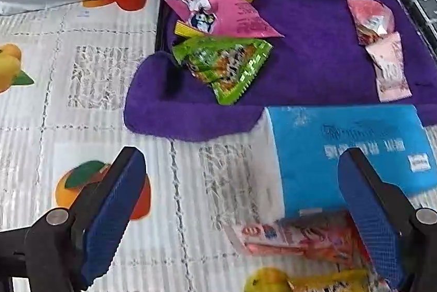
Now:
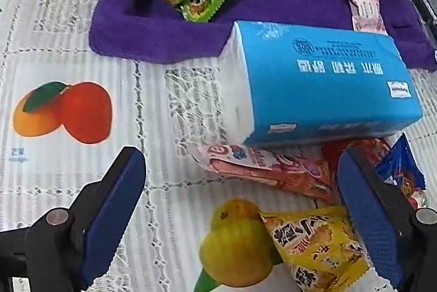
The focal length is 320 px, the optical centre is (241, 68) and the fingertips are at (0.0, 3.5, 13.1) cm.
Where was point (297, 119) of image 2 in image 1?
[323, 202]
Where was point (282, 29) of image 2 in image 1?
[311, 115]
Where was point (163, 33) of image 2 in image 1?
[196, 114]
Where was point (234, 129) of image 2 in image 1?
[265, 207]
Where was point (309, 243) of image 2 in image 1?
out of view
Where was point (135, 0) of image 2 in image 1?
[167, 81]
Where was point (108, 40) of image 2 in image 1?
[143, 120]
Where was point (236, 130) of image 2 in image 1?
[267, 208]
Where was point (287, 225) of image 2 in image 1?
[311, 291]
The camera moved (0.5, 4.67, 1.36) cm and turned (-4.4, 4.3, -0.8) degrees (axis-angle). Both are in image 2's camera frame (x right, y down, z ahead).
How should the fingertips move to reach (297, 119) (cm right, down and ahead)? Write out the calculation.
In image 1: (323, 202)
Lens distortion: too large to triangulate
Depth ≈ 20.1 cm
Right of the camera = (x - centre x) · depth / focal length = (297 - 241) · 20.1 / 320 = 3.5 cm
Down from the camera = (y - centre y) · depth / focal length = (119 - 68) · 20.1 / 320 = 3.2 cm
Offset = (right, down, depth) - fingertips = (3.5, 3.2, 20.1) - (0.0, 3.5, 13.1) = (3.5, -0.3, 7.0) cm
Would closing now pinch that exact spot? no
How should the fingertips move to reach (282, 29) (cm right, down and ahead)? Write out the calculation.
In image 1: (311, 115)
Lens distortion: small
Without the rotation = (311, 115) rotated by (4.4, -4.3, 0.8) degrees = (285, 90)
Shift in y = 90 - 29 = 61 px
Pixels from centre = 90 - 68 = 22 px
Depth = (focal length · move down - pixels from centre · move ahead) / shift = (320 · 4.67 - 22 · 1.36) / 61 = (1494.4 - 29.92) / 61 = 1464.48 / 61 = 24.0 cm
Right of the camera = (x - centre x) · depth / focal length = (282 - 241) · 24.0 / 320 = 3.1 cm
Down from the camera = (y - centre y) · depth / focal length = (29 - 68) · 24.0 / 320 = -2.9 cm
Offset = (right, down, depth) - fingertips = (3.1, -2.9, 24.0) - (0.0, 3.5, 13.1) = (3.1, -6.4, 10.9) cm
Would closing now pinch that exact spot? no
